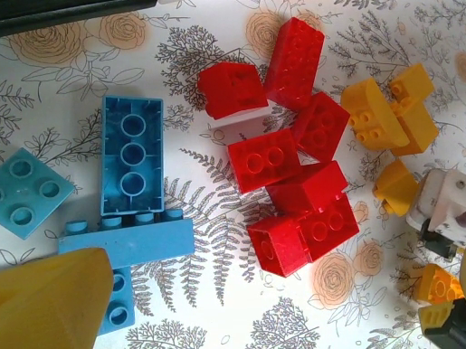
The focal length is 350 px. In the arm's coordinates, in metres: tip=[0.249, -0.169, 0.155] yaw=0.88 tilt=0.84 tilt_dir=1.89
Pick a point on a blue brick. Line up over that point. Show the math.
Blue brick: pixel (25, 190)
Where the gripper would land: (178, 240)
Offset right in the picture ≈ -0.071 m
Offset up in the picture ≈ 0.025 m
Picture right, in the arm's axes = (cos(yaw), sin(yaw)) = (cos(0.88), sin(0.88)) = (0.637, 0.771)
Picture up, in the arm's axes = (-sin(yaw), cos(yaw)) = (-0.771, 0.637)
Move = offset right * picture right + offset up * picture up = -0.071 * (0.637, 0.771) + 0.025 * (-0.771, 0.637) = (-0.065, -0.039) m
New position = tip + move = (0.249, -0.169) + (-0.065, -0.039) = (0.184, -0.208) m
Length of the move = sqrt((-0.065)^2 + (-0.039)^2) = 0.076 m
Lined up to begin with (within 0.02 m)? 0.076 >= 0.02, so no
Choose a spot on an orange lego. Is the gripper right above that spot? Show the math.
Orange lego: pixel (395, 186)
Where the gripper would land: (178, 240)
Offset right in the picture ≈ 0.178 m
Offset up in the picture ≈ 0.034 m
Picture right, in the arm's axes = (cos(yaw), sin(yaw)) = (cos(0.88), sin(0.88)) = (0.637, 0.771)
Picture up, in the arm's axes = (-sin(yaw), cos(yaw)) = (-0.771, 0.637)
Move = offset right * picture right + offset up * picture up = 0.178 * (0.637, 0.771) + 0.034 * (-0.771, 0.637) = (0.087, 0.159) m
New position = tip + move = (0.249, -0.169) + (0.087, 0.159) = (0.336, -0.010) m
Length of the move = sqrt(0.087^2 + 0.159^2) = 0.181 m
Lined up (within 0.02 m)? 0.181 >= 0.02, so no
